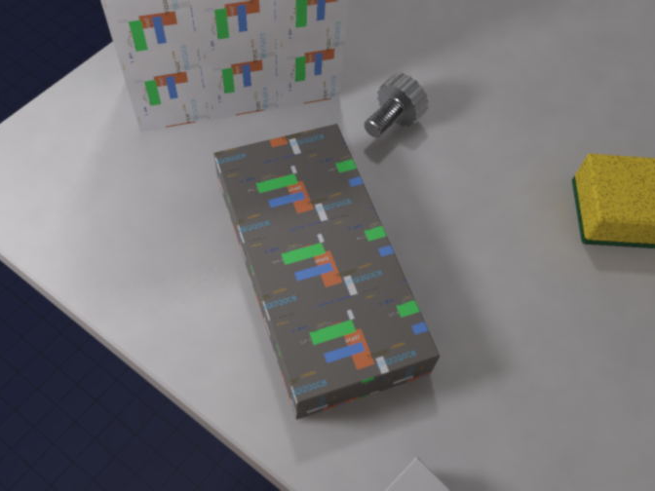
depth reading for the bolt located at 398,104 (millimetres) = 524
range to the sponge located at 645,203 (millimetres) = 479
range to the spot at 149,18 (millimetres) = 442
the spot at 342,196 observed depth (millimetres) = 469
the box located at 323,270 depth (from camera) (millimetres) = 441
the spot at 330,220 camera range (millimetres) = 459
